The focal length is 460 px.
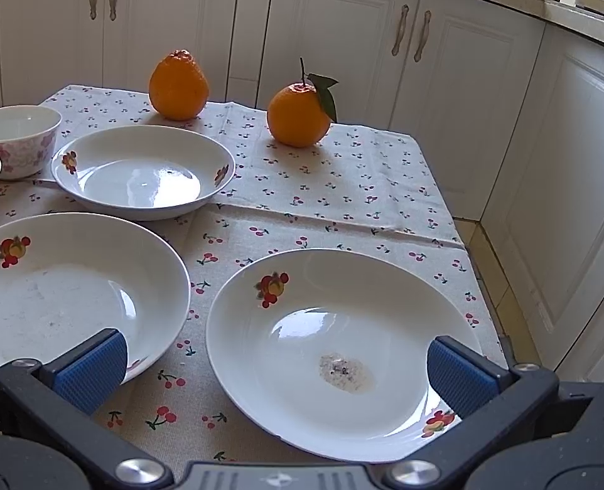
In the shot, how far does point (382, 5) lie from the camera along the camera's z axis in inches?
42.87

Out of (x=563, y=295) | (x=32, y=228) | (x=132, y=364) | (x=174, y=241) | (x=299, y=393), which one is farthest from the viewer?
(x=563, y=295)

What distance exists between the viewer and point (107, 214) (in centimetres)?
37.0

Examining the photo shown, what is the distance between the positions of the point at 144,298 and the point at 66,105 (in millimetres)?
432

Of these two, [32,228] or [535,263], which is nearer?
[32,228]

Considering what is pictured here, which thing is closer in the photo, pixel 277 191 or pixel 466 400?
pixel 466 400

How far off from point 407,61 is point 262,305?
1047 mm

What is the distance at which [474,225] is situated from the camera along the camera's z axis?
1.468 metres

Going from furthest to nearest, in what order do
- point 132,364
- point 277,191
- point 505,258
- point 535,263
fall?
point 505,258 > point 535,263 > point 277,191 > point 132,364

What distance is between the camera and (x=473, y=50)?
3.742ft

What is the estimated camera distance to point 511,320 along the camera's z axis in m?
1.162

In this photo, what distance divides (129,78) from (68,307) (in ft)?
3.606

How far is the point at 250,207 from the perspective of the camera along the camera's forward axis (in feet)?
1.476

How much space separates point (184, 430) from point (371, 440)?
11.0 cm

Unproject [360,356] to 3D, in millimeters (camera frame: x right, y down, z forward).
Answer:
(40, 77, 315)

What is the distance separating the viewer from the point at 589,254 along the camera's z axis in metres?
0.861

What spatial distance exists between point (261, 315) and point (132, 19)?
1113 millimetres

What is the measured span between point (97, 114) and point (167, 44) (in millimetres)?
687

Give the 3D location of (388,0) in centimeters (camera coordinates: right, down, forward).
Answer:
(23.0, -62.9, 107.9)

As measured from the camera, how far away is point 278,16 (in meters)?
1.115

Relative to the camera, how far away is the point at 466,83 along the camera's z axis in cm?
119.6

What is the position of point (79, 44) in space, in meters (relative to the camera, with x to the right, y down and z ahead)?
(-0.633, -0.572, 1.144)

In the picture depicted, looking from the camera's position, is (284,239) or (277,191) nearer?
(284,239)
